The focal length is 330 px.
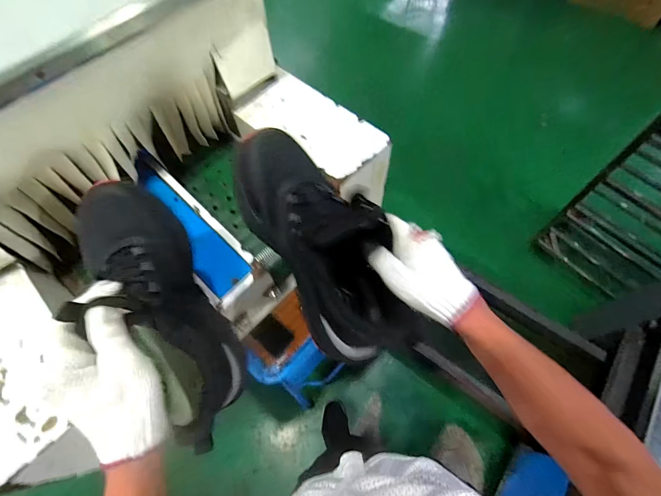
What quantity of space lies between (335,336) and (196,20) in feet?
1.700

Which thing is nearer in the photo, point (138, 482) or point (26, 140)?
point (138, 482)

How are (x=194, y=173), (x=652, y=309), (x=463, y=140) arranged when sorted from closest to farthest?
1. (x=194, y=173)
2. (x=652, y=309)
3. (x=463, y=140)

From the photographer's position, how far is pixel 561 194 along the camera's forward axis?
1791mm

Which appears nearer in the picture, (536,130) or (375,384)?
(375,384)

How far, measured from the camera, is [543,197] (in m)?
1.865

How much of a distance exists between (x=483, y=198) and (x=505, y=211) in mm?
164

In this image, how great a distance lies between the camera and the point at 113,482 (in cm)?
27.7

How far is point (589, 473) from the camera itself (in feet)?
1.038

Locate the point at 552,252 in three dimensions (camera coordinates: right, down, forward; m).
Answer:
(1.012, 0.021, 1.503)

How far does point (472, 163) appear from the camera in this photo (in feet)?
7.030

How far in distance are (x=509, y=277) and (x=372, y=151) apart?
179.7cm

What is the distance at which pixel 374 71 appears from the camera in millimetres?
2550

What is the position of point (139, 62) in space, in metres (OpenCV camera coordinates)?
(-0.283, -0.274, 0.489)

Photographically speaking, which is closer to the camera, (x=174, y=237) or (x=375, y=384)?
(x=174, y=237)

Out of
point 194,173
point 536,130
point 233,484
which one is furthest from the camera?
point 536,130

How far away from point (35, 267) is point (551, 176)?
7.165ft

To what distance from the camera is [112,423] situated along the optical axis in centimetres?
27.5

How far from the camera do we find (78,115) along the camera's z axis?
469mm

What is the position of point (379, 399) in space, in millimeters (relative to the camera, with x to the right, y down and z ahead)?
(195, 605, 1320)

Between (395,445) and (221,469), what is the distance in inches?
25.77

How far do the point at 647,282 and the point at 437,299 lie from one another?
152.9cm

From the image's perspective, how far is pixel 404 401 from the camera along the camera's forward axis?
132.1 centimetres
